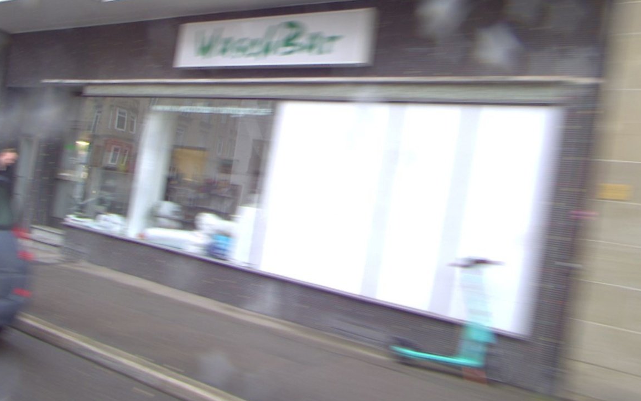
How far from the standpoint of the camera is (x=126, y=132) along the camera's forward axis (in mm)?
12792

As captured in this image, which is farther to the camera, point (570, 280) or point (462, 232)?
point (462, 232)

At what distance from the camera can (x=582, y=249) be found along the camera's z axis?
547cm

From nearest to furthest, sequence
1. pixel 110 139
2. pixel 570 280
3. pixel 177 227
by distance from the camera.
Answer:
1. pixel 570 280
2. pixel 177 227
3. pixel 110 139

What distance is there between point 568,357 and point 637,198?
5.28 ft

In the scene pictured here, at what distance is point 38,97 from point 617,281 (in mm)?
12073

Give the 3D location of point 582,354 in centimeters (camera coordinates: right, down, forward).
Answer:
(255, 145, 536)

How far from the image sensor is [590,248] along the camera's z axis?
5.45m

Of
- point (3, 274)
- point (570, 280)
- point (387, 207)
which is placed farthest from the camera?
point (387, 207)

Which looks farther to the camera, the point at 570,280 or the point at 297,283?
the point at 297,283

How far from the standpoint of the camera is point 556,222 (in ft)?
18.4

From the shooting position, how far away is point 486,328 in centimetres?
564

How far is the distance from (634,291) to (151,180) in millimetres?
7330

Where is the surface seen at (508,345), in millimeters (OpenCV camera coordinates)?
(1958, 1457, 5707)

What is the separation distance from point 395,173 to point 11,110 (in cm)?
1001

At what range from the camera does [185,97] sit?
8706 mm

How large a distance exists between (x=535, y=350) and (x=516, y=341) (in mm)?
199

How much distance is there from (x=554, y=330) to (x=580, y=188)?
4.61ft

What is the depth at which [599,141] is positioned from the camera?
5.55 m

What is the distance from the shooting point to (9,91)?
40.6ft

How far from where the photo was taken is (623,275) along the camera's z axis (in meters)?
5.28

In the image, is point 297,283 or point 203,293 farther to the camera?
point 203,293

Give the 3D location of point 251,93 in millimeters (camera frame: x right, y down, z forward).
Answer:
(-1024, -1494, 8050)
